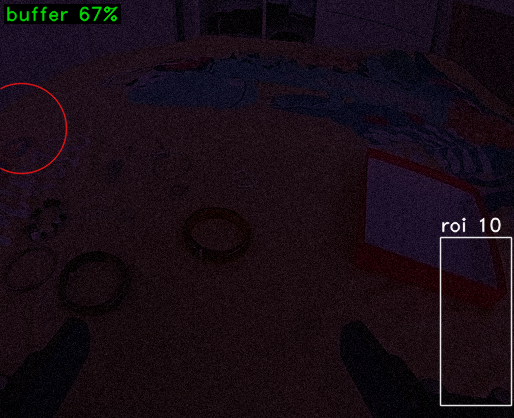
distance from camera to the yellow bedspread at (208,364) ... 21.0 centimeters.
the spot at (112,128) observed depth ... 50.4 centimeters.
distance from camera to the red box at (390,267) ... 28.3 centimeters.
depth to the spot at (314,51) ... 111.6 centimeters.
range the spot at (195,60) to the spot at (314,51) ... 55.3 centimeters.
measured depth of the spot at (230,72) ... 77.2 centimeters.
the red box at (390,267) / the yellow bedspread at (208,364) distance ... 20.4 centimeters.
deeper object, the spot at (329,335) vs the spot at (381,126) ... The spot at (381,126).
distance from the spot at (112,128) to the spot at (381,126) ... 54.8 centimeters.
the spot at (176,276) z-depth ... 27.3 centimeters.
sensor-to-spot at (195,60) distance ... 84.9 centimeters.
